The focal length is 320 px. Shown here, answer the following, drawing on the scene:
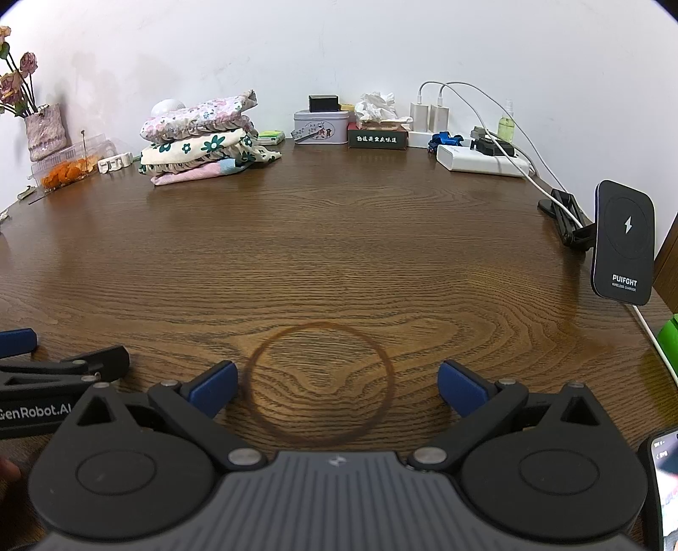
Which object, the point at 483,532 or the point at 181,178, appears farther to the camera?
the point at 181,178

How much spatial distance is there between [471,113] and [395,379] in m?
0.626

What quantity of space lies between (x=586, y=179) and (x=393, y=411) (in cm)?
81.8

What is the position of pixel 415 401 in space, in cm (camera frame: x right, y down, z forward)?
(3.8, 5.6, 14.8)

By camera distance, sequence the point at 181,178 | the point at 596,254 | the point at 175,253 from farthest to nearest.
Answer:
the point at 181,178, the point at 175,253, the point at 596,254

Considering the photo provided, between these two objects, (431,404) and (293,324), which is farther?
(293,324)

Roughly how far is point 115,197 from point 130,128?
1.296ft

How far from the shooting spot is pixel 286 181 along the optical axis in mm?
393

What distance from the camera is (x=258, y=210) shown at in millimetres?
322

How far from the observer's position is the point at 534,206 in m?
0.357

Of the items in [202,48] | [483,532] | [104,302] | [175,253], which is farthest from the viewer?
[202,48]

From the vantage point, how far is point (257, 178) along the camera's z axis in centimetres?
40.8

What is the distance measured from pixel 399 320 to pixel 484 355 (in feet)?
0.191

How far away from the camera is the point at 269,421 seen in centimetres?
13.9

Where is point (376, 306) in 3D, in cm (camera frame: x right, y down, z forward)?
(2.3, 1.1, 20.4)

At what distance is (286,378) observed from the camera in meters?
0.159

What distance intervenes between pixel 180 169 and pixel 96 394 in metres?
0.442

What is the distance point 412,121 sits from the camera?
528 mm

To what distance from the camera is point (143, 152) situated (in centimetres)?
39.1

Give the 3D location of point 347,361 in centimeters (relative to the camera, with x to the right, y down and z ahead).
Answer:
(0.3, 3.9, 16.9)

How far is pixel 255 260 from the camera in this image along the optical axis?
24.5cm

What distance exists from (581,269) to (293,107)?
61.3 cm

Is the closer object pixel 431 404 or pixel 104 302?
pixel 431 404
